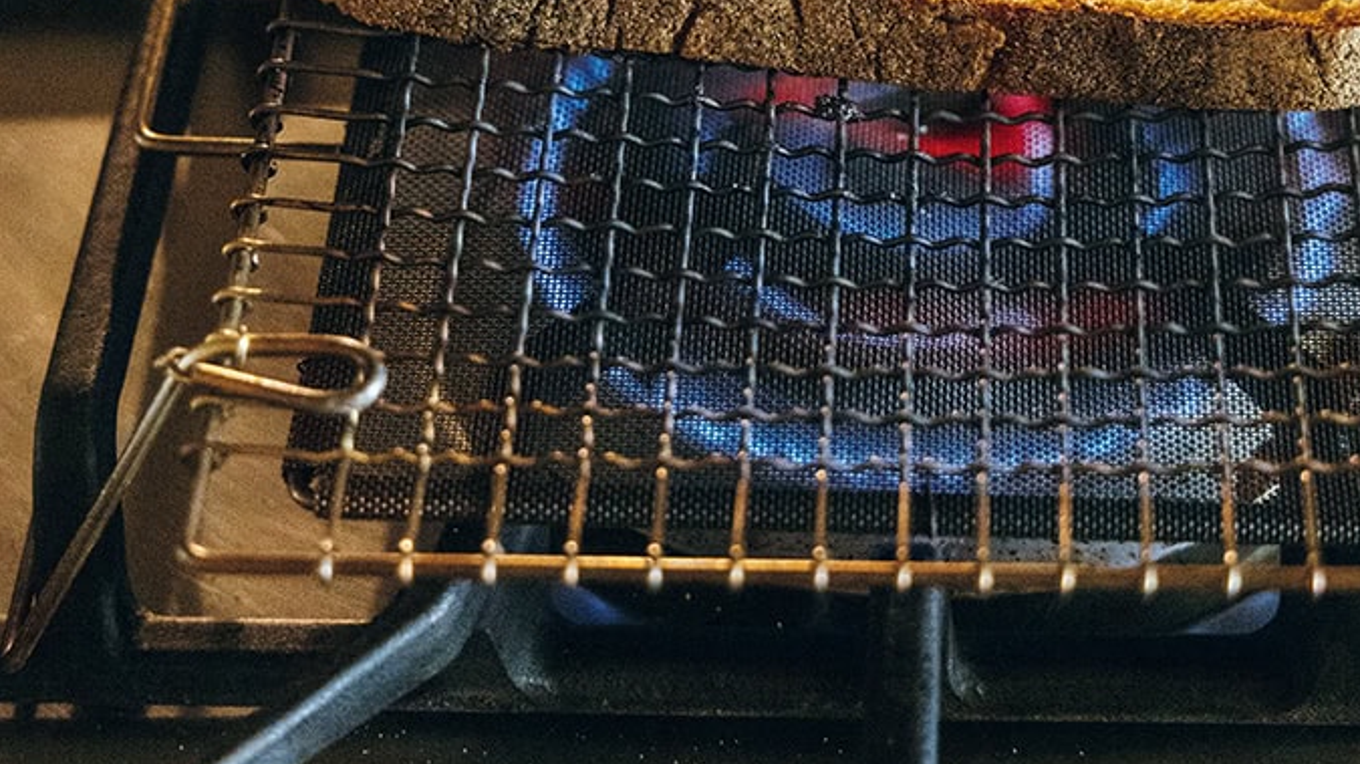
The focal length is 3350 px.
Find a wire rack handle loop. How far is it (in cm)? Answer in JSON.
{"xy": [242, 379], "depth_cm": 40.5}
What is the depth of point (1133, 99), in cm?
47.4
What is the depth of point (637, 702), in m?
0.456
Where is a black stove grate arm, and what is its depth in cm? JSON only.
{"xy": [291, 734], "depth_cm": 41.3}
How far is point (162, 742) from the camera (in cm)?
45.2
